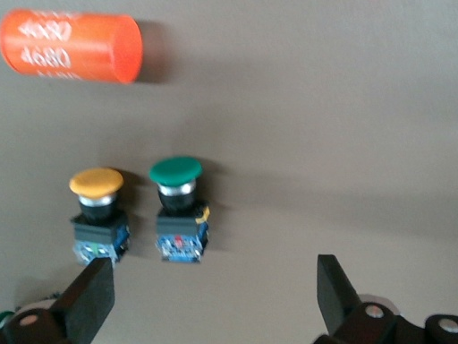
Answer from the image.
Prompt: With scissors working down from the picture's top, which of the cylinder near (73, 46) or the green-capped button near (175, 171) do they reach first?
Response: The cylinder.

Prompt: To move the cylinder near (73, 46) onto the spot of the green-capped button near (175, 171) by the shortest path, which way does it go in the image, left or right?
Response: Right.

